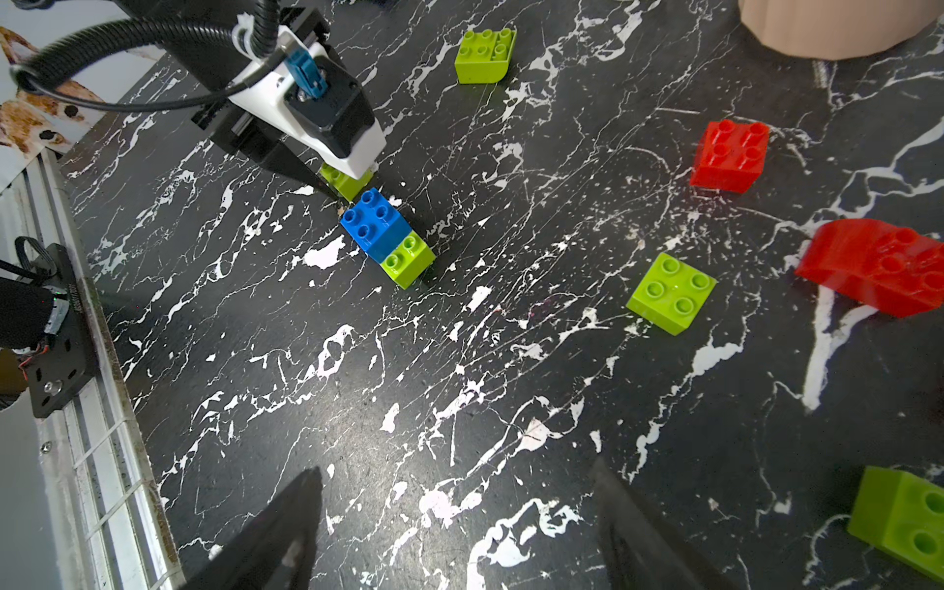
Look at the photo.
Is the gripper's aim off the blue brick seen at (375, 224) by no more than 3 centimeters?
Nope
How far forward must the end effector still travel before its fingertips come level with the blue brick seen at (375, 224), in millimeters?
143 millimeters
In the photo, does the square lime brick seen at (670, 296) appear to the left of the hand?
Nope
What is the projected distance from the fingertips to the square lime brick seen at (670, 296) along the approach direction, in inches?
4.1 inches
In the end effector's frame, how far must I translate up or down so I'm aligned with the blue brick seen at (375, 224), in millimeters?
Up by 34 millimeters
